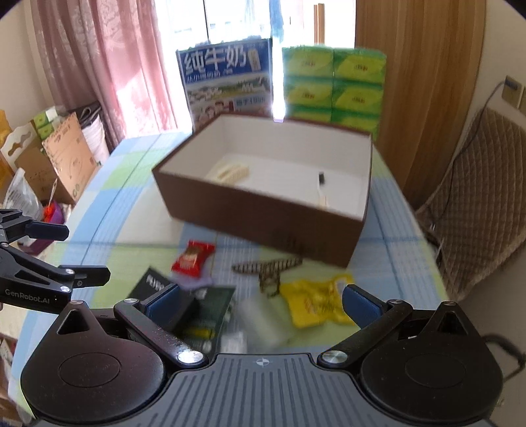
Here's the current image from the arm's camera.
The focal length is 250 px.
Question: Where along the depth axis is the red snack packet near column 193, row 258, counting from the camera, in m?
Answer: about 0.378 m

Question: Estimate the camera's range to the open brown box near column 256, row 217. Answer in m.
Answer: about 0.360 m

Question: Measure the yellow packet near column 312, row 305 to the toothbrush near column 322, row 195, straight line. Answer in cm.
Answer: about 24.2 cm

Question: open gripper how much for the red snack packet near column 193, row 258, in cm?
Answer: about 4.0 cm

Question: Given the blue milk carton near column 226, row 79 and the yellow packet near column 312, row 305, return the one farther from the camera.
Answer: the blue milk carton

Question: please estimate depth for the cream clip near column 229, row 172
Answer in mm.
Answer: about 507 mm

